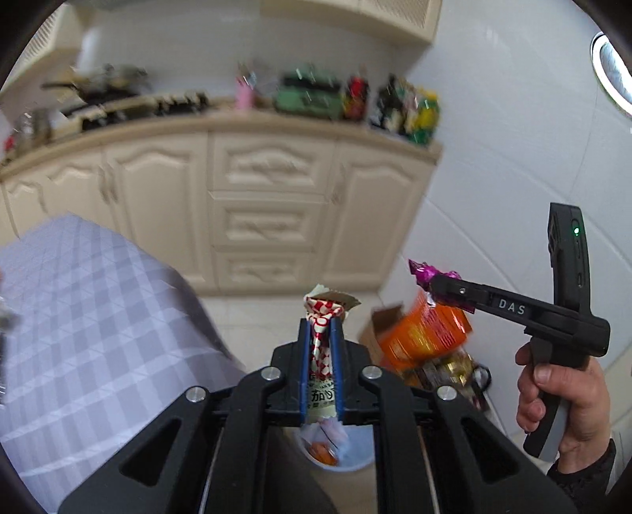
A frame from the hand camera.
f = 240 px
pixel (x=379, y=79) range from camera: 0.995 metres
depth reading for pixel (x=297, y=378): 0.077 metres
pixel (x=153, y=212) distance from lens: 0.698 metres
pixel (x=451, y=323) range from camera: 0.731 metres
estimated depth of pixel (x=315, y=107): 0.704 metres
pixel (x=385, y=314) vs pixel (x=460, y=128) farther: pixel (x=385, y=314)
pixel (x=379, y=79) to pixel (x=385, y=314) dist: 1.204 metres
